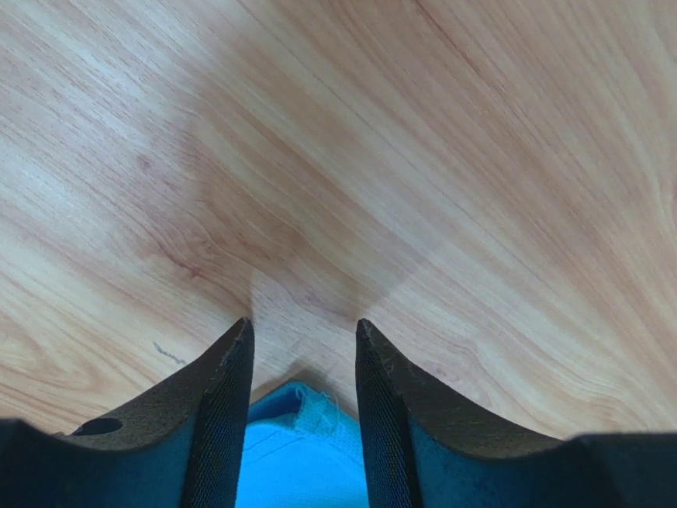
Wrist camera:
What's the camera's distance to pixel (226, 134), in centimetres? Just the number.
12.3
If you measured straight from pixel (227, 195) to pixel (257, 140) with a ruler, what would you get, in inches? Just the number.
0.6
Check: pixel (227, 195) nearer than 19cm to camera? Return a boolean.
True
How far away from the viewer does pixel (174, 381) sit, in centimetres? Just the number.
9.3
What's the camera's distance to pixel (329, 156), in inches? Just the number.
5.1
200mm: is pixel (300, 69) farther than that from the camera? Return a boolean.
False
